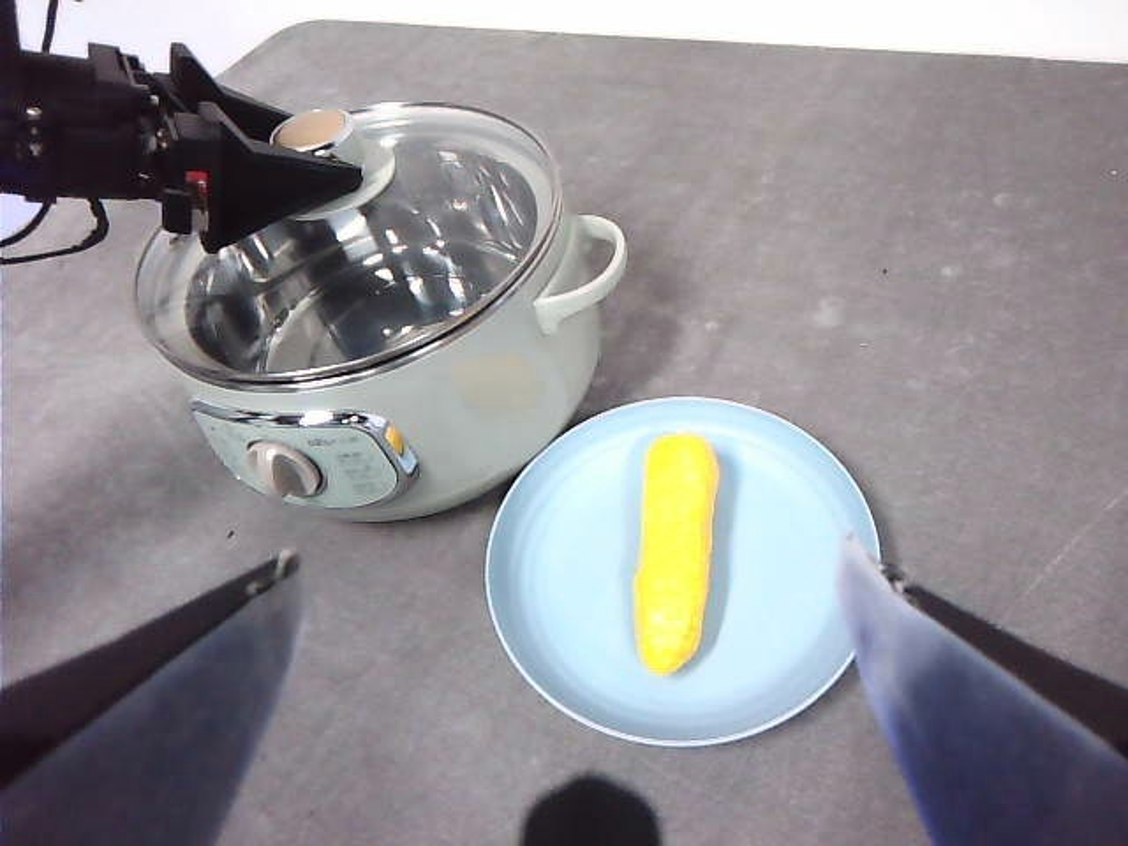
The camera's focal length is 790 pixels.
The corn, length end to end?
126 mm
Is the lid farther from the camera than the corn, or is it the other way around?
the lid
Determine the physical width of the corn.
34 mm
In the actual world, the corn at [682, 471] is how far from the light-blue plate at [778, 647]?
98 mm
